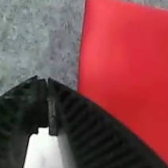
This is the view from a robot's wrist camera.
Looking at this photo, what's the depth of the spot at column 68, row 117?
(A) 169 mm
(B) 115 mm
B
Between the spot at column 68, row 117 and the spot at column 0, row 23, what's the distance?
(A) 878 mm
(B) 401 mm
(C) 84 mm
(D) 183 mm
C
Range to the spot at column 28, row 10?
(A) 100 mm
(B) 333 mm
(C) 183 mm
C
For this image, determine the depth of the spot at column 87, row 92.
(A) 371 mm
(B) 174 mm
B
